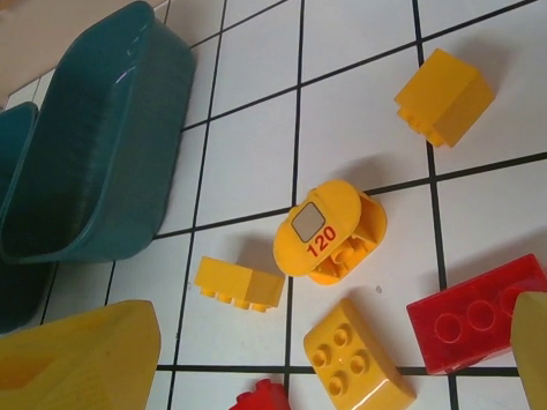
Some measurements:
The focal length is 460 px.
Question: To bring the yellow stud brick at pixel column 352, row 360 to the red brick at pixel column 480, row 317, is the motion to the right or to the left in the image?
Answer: Right

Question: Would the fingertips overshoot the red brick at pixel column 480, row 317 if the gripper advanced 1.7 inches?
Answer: No

